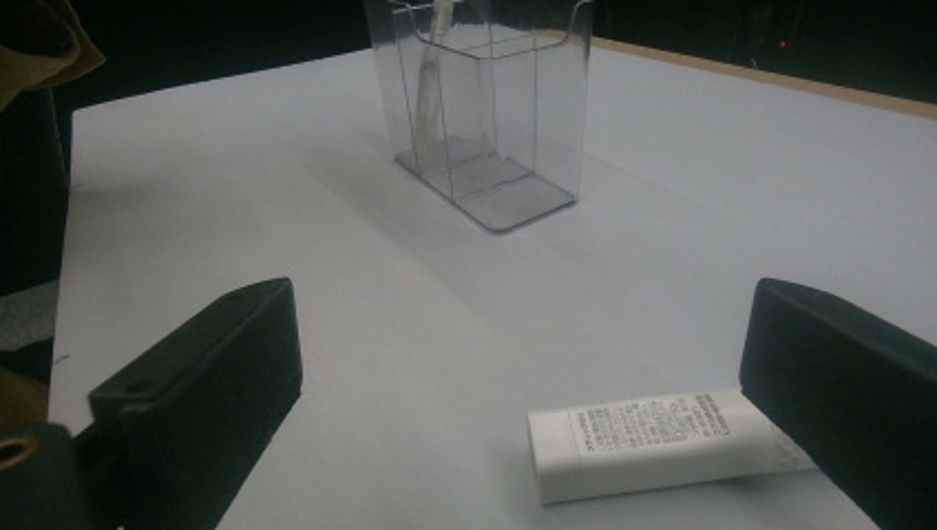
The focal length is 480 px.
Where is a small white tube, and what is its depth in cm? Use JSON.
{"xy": [664, 440], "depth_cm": 12.7}
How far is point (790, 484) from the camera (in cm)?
13.6
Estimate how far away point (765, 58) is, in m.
1.759
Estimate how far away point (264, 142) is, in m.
0.367
